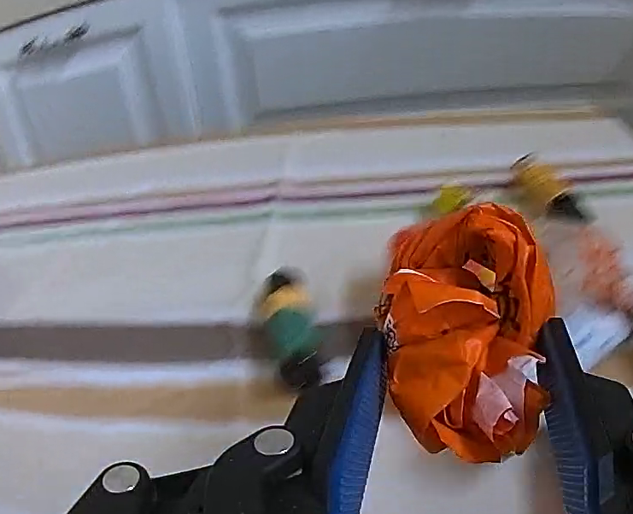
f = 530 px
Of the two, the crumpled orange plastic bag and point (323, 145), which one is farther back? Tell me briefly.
Looks like point (323, 145).
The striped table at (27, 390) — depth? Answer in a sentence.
It's 26.1 cm away.
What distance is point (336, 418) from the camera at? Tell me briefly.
Roughly 8.7 cm from the viewpoint.
